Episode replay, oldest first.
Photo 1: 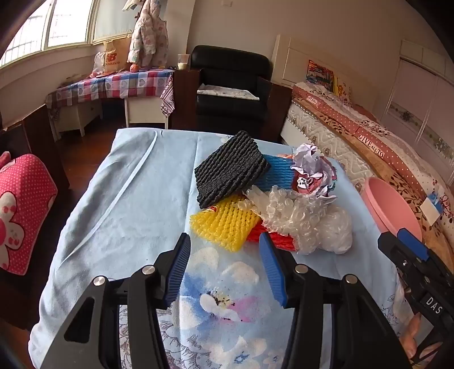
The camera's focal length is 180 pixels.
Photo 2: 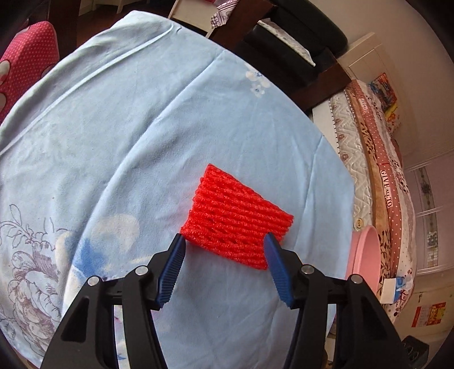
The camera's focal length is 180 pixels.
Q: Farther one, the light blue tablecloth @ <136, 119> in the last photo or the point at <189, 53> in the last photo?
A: The point at <189, 53> in the last photo is deeper.
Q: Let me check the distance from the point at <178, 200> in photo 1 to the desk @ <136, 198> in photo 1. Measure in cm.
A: I'd say 6.0 cm.
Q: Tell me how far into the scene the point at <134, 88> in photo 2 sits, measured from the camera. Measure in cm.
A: Somewhere near 13.4 cm.
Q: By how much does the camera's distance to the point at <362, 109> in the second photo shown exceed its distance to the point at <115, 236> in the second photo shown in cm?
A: 64.5 cm.
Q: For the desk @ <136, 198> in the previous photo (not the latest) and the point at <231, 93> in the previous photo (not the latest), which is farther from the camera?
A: That's the point at <231, 93> in the previous photo (not the latest).
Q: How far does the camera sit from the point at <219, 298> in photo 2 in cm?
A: Estimated at 13.2 cm.
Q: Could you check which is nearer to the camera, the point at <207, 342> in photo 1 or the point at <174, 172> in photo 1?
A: The point at <207, 342> in photo 1 is closer.
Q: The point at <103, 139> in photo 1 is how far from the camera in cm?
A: The point at <103, 139> in photo 1 sits about 120.6 cm away.
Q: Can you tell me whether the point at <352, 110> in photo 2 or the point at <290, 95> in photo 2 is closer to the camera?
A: Pretty sure it's the point at <352, 110> in photo 2.
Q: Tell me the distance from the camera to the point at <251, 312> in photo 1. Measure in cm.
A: About 14.0 cm from the camera.
